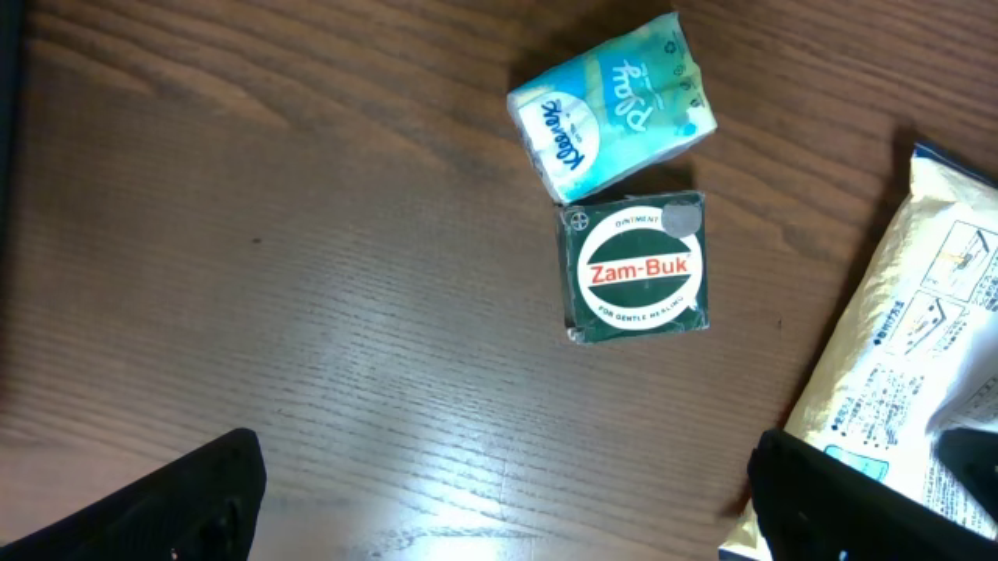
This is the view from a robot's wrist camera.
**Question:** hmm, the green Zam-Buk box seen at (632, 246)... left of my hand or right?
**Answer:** Right.

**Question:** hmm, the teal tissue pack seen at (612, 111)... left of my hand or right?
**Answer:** Right.

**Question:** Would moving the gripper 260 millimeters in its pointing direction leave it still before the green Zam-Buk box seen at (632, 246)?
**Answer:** no

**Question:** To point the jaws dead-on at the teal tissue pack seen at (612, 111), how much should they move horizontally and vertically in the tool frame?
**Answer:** Shift 4.4 centimeters right and 4.4 centimeters up.

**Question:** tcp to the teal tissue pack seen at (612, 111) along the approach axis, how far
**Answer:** That'd be 14.1 centimeters.

